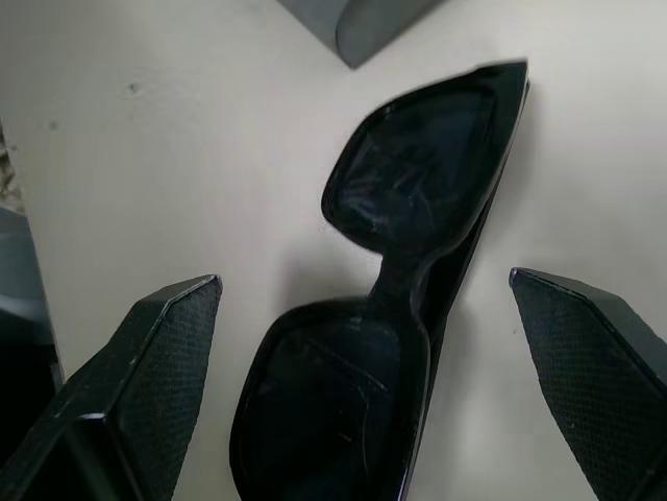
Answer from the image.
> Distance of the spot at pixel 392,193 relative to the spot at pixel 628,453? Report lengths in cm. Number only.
7.8
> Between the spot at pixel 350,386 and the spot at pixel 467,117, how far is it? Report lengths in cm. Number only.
8.0
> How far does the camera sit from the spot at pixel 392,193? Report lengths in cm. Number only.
11.8
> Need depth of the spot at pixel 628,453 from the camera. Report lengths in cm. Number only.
6.2
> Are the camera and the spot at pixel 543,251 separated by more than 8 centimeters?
Yep
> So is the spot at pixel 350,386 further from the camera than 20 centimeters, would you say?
Nope
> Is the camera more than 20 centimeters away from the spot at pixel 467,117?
Nope
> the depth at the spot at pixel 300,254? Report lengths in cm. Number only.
13.1
